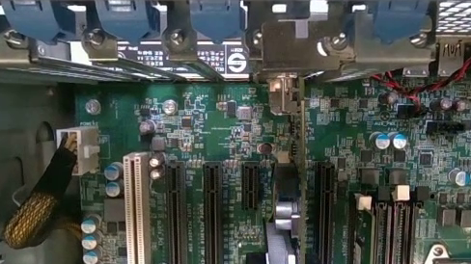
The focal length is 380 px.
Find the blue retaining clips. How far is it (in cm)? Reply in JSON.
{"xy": [216, 14], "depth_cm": 8.2}
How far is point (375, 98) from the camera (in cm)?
20.6
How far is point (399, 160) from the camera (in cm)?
21.0
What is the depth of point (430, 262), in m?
0.217
